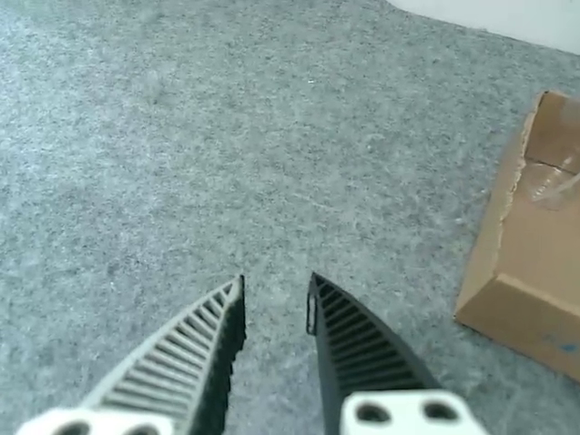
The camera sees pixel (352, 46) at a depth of 28.6 cm.
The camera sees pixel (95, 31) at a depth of 28.8 cm.
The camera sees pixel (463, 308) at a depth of 19.0 cm.
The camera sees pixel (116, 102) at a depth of 25.9 cm.
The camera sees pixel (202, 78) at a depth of 27.0 cm.
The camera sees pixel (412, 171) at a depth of 24.0 cm.
